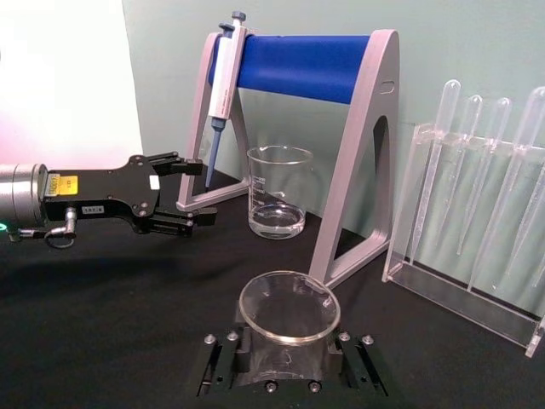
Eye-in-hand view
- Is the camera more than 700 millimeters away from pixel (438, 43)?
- No
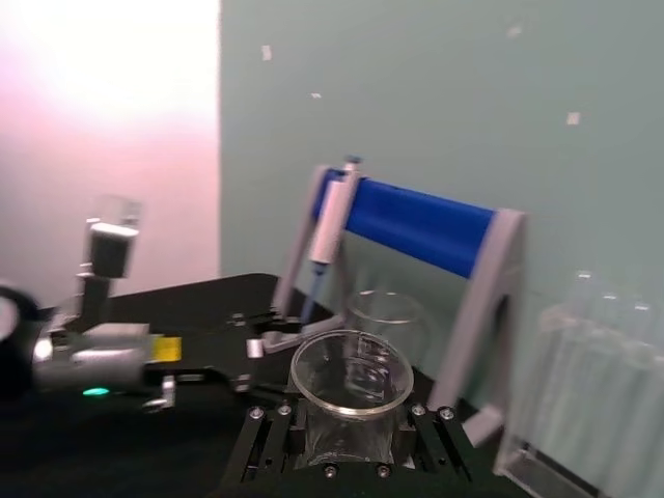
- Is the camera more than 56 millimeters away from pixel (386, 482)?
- Yes
